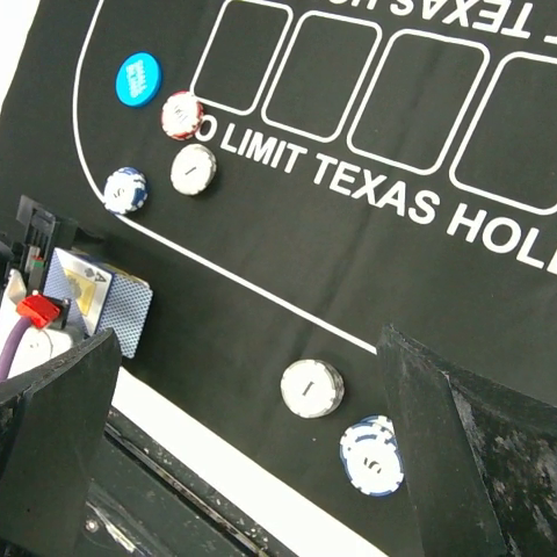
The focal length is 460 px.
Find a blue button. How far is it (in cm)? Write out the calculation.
Pixel: (140, 76)
Edge pixels: (138, 53), (138, 106)
Apparent size = 106 - 53 = 53 px
Real size: about 5.1 cm
Depth = focal length * real size / apparent size = 460 * 5.1 / 53 = 44.3 cm
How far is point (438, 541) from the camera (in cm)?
10.0
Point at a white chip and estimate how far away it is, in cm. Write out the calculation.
Pixel: (311, 382)
Edge pixels: (281, 389), (344, 389)
Apparent size = 344 - 281 = 63 px
Real size: about 4.4 cm
Depth = focal length * real size / apparent size = 460 * 4.4 / 63 = 32.1 cm
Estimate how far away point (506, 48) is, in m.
0.298
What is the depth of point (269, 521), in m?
0.348
